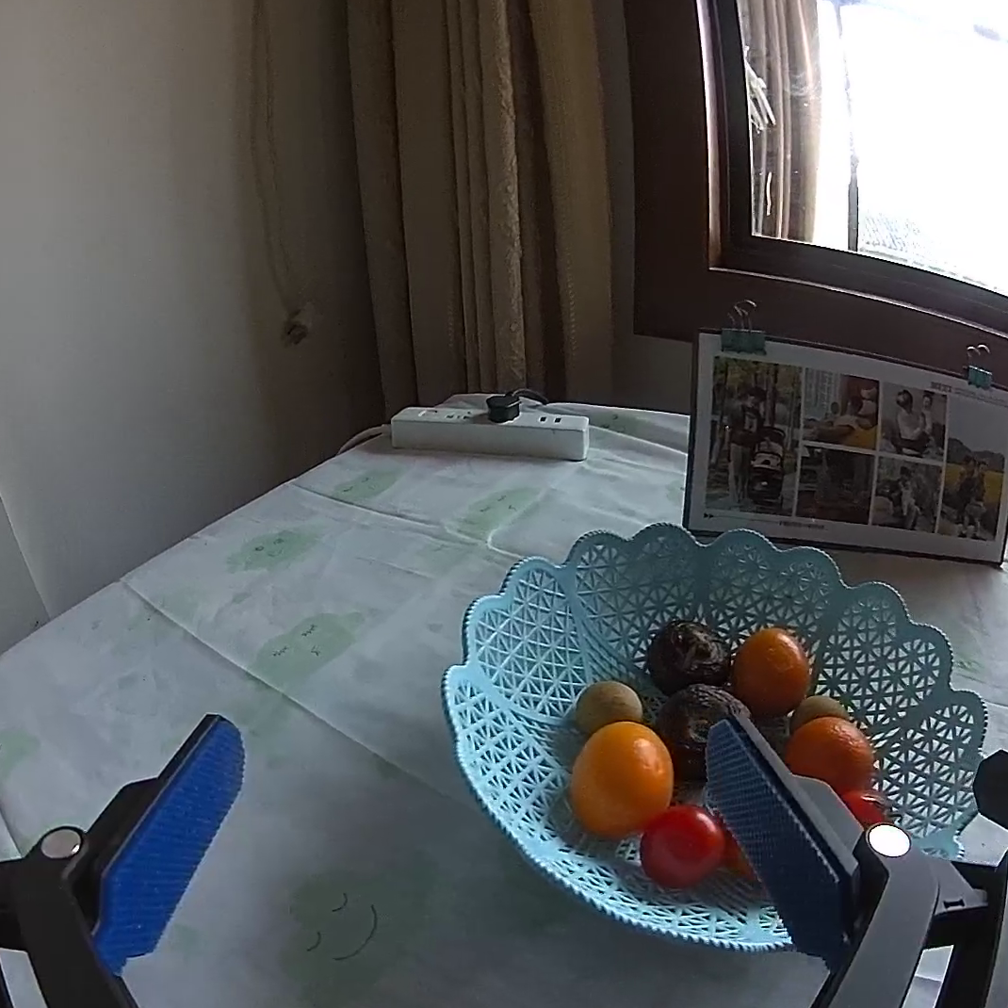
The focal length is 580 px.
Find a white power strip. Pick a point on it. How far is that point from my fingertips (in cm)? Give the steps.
Where the fingertips would meet: pixel (469, 710), depth ≈ 13.1 cm
White power strip: pixel (551, 436), depth ≈ 50.6 cm
Forward = object depth - fingertip depth = 50.6 - 13.1 = 37.5 cm
Right of the fingertips ≈ 7.2 cm
Down from the fingertips ≈ -14.4 cm
Distance = √(forward² + right² + down²) = √(37.5² + 7.2² + (-14.4)²) = 40.8 cm
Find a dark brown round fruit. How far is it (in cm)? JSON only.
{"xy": [688, 654], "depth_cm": 24.1}
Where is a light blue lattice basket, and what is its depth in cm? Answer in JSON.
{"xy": [561, 627], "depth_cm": 26.2}
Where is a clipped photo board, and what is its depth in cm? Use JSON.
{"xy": [813, 445], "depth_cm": 35.3}
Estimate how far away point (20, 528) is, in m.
0.512
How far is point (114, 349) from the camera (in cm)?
55.8
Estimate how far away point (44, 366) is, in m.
0.487
